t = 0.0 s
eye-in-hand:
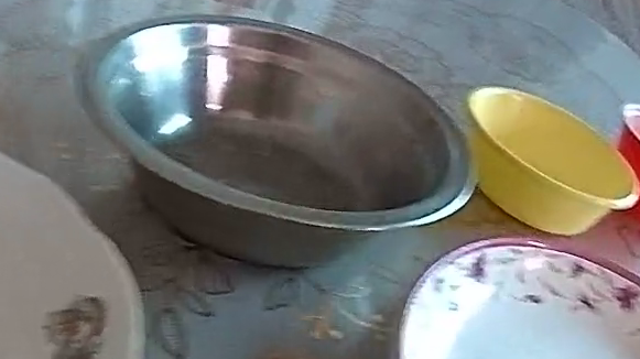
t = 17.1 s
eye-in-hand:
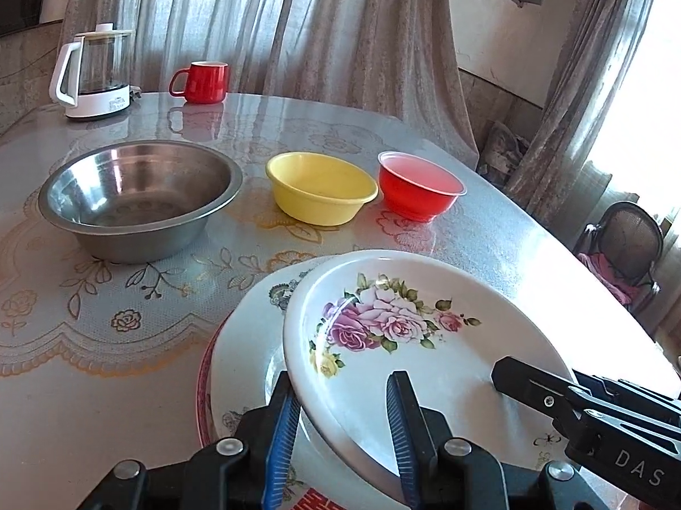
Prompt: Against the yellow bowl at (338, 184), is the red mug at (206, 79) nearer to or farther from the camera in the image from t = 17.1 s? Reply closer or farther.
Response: farther

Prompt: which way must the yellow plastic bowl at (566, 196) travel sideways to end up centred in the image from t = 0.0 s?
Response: left

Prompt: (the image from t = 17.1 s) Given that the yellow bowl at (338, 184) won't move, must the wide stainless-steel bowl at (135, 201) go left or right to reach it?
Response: right

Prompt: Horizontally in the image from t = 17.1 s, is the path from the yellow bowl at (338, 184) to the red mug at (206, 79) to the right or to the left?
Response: left

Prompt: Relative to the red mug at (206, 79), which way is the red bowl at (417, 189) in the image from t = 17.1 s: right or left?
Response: right

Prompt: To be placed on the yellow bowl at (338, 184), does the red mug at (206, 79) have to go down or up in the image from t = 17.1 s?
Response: down

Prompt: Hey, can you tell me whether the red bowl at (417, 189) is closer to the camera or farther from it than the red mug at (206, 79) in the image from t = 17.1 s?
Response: closer

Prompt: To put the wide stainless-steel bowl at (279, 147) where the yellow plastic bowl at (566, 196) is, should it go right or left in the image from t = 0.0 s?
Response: right

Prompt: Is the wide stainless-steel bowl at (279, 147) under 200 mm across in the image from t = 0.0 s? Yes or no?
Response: yes

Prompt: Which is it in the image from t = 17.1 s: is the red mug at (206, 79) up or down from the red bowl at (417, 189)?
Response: up

